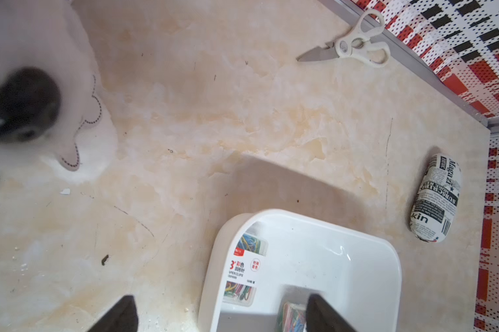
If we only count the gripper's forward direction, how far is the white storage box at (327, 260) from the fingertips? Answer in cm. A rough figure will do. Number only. 16
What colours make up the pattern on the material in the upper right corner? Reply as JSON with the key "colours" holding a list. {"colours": ["red", "white", "black"]}
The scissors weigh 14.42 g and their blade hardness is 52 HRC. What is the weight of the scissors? The scissors weigh 14.42 g.
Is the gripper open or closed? The gripper is open, with its two dark fingertips well apart.
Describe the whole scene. A white plastic bin holding small colourful packs sits on a cream, marble-patterned surface. A pair of white-handled scissors and a rounded bundle printed with black lettering lie nearby, and a white plush-looking object with a dark round spot is at the upper left. Red, white and black patterned material runs along the upper right.
